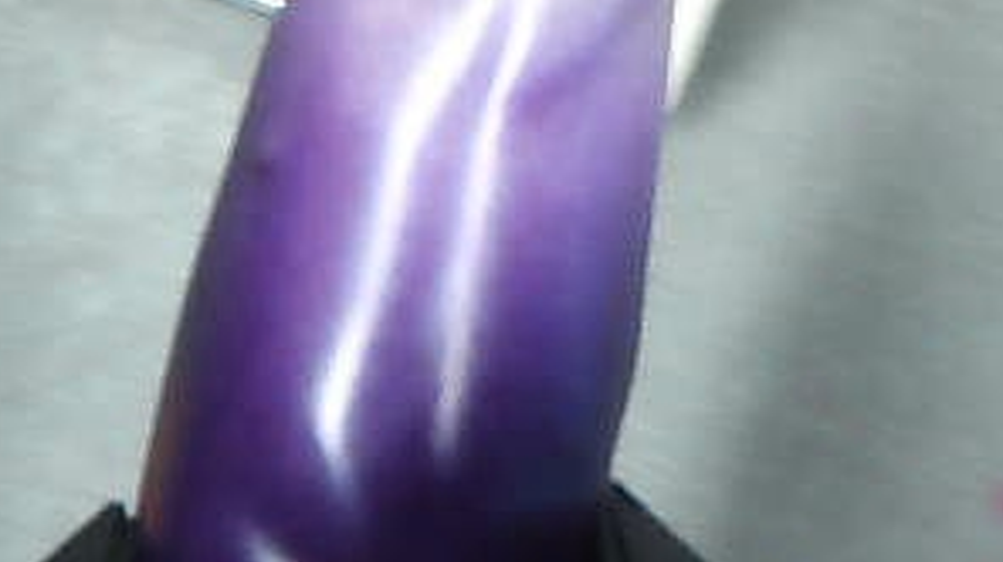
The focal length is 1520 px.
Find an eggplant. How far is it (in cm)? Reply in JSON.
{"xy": [411, 319], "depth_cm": 9.4}
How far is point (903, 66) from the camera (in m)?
0.442
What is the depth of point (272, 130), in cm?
10.0
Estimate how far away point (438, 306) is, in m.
0.094
